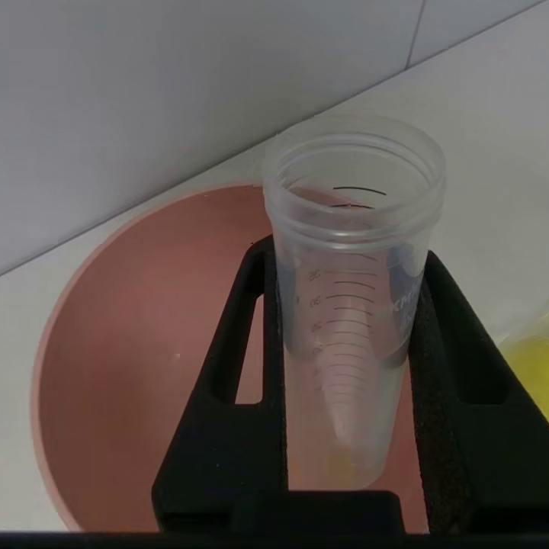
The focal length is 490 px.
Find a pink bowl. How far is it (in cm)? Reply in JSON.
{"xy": [134, 343], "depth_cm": 21.3}
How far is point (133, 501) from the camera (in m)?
0.170
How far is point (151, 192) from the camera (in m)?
0.295
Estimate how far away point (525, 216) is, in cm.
30.5
